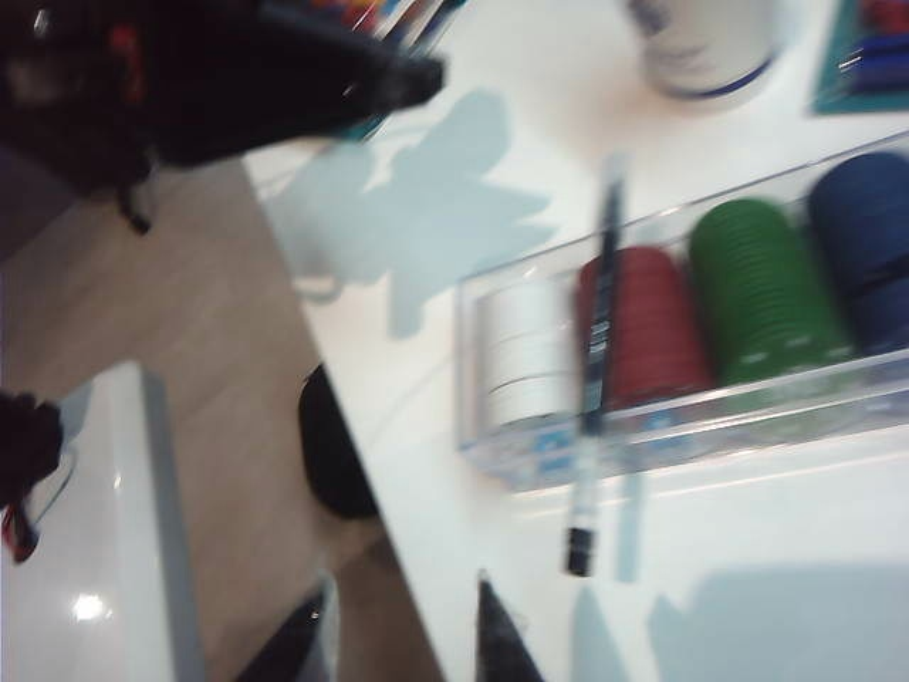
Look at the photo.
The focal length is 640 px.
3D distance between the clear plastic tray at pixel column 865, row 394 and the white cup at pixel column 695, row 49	16.0 centimetres.
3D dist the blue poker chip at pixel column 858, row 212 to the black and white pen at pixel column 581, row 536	12.7 centimetres.
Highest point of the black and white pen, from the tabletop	5.1 centimetres.
